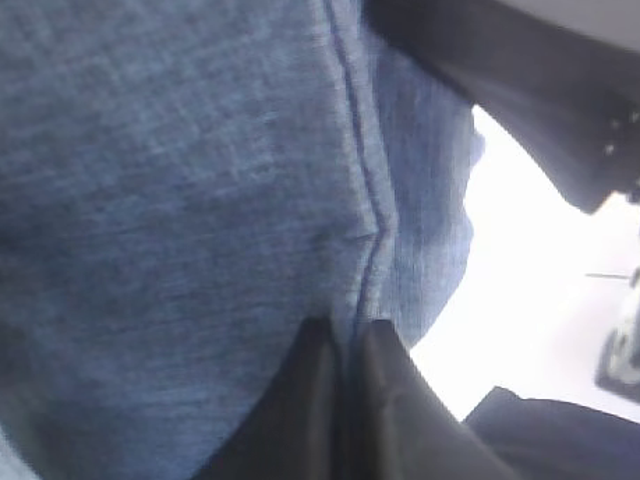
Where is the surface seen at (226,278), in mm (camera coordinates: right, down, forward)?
(-16, 7, 122)

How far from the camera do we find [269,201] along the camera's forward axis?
0.377ft

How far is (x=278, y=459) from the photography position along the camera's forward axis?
7.8 cm

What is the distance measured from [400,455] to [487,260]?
57.3 cm

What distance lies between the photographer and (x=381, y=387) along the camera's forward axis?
0.09 meters

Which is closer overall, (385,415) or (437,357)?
(385,415)

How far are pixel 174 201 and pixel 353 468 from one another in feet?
0.17

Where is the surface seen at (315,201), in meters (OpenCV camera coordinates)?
(-0.001, -0.006, 0.114)

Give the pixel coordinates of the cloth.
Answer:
(141, 129)

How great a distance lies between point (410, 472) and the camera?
0.247 ft

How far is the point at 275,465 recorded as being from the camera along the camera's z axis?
0.253ft

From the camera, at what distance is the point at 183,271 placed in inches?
4.82

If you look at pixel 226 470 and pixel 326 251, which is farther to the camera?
pixel 326 251

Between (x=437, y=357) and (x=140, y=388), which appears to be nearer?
(x=140, y=388)

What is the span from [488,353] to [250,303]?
1.832ft

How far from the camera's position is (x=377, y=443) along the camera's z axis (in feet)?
0.28

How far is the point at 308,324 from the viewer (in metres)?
0.12
